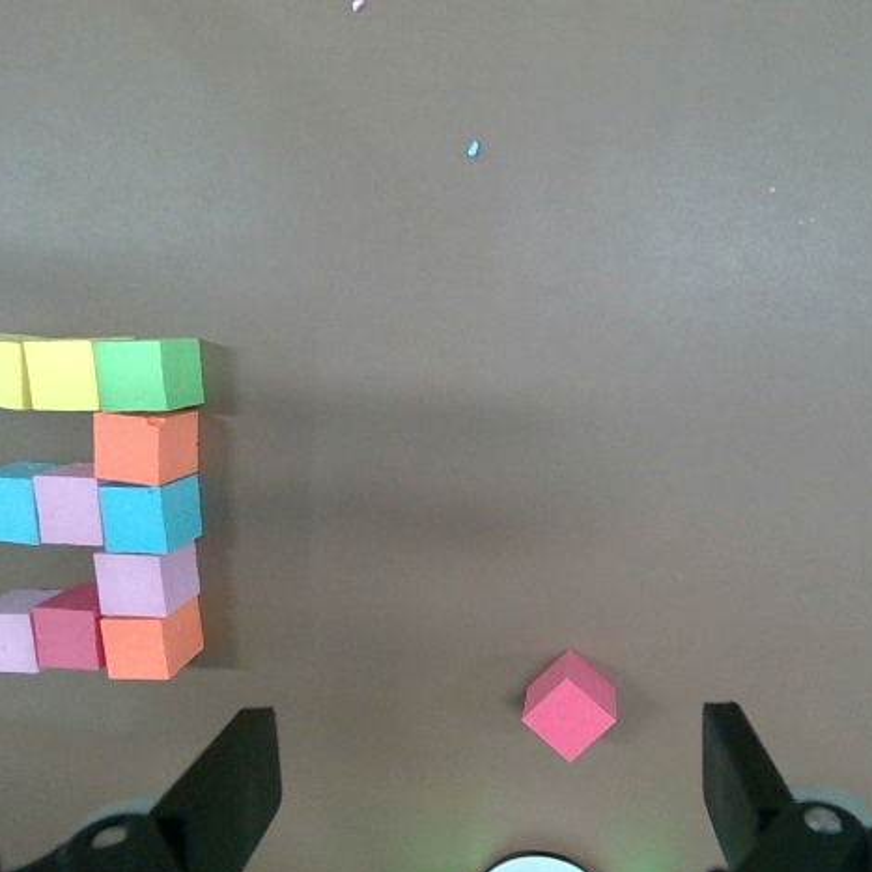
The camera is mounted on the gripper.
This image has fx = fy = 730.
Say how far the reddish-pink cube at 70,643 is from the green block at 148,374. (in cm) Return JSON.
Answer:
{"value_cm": 27.2}
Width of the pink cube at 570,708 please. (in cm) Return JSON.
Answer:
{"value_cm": 7.5}
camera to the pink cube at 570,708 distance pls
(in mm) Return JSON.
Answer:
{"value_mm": 632}
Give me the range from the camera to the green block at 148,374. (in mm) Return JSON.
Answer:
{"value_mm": 602}
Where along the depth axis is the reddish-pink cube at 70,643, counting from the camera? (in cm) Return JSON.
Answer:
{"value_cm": 66.3}
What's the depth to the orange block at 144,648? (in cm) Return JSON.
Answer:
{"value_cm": 65.3}
